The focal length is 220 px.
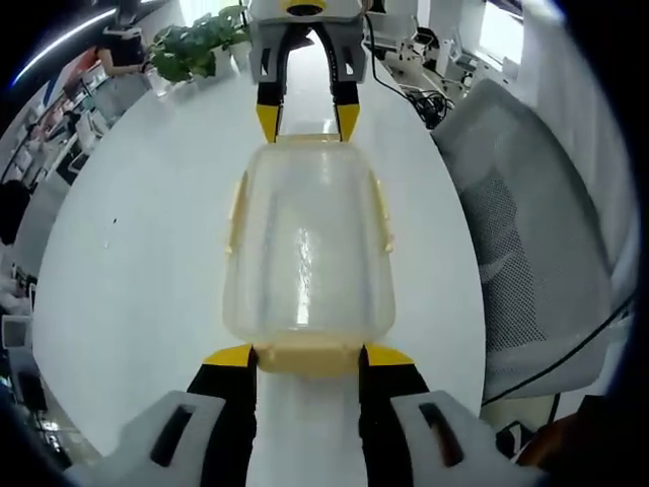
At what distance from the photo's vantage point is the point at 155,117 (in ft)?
1.571

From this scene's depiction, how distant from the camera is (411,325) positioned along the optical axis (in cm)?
19.3

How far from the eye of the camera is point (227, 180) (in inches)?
11.35

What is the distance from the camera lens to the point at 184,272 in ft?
0.767

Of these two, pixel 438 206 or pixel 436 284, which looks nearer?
pixel 436 284

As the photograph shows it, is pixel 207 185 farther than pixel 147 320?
Yes

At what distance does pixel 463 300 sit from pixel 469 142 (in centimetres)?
26.8

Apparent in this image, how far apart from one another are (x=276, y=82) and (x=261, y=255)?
0.157 metres

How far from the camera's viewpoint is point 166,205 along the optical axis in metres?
0.285

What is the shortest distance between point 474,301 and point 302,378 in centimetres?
20.4

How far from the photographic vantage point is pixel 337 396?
0.558 feet

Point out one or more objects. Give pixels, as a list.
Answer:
- grey mesh office chair (528, 234)
- clear plastic food container (306, 248)
- green plant (199, 36)
- round white table (132, 283)

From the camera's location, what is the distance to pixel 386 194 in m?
0.257

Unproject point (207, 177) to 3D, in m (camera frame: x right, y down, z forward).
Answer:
(-0.178, -0.109, 0.297)

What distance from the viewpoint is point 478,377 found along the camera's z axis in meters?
0.157

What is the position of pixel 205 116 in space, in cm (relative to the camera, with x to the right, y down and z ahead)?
(-27.4, -31.0, 39.4)

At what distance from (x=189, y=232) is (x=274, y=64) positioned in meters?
0.233
